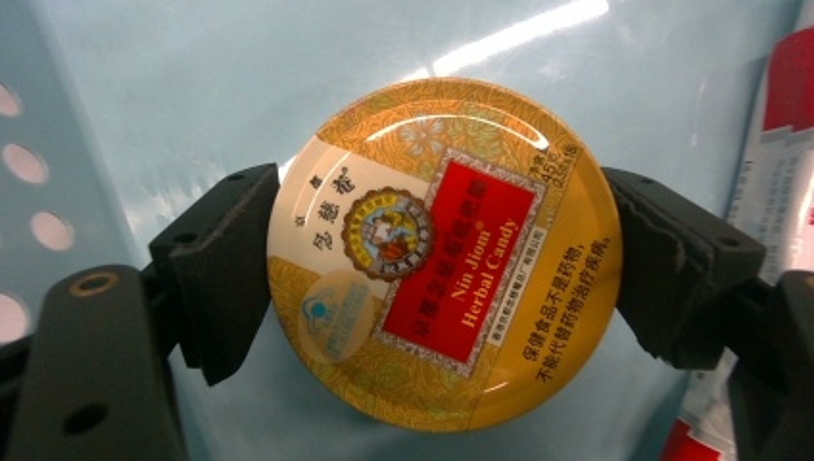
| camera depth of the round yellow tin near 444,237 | 3 inches |
